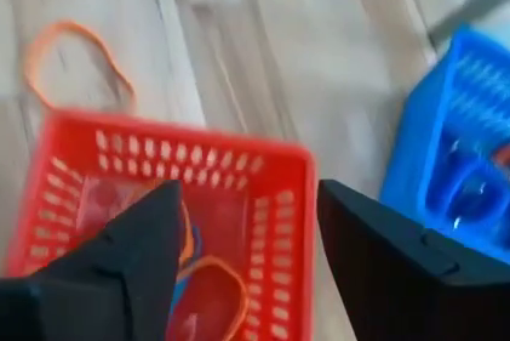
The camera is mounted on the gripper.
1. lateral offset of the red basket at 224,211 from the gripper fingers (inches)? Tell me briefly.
Roughly 0.3 inches left for the red basket at 224,211.
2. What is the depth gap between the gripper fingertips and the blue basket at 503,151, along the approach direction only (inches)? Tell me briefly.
5.2 inches forward.
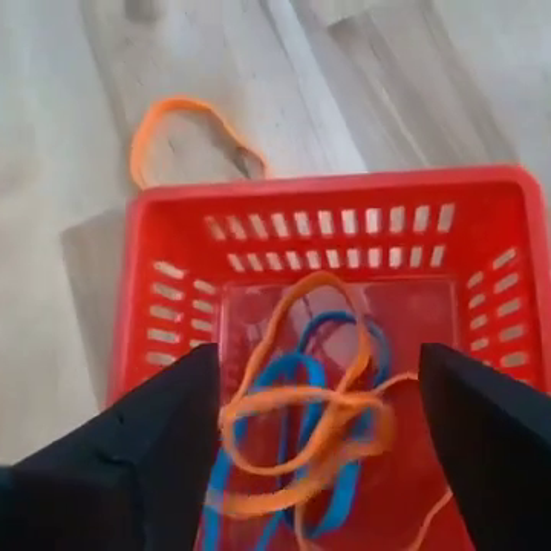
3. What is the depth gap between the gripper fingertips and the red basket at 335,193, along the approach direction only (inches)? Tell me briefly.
1.5 inches forward.
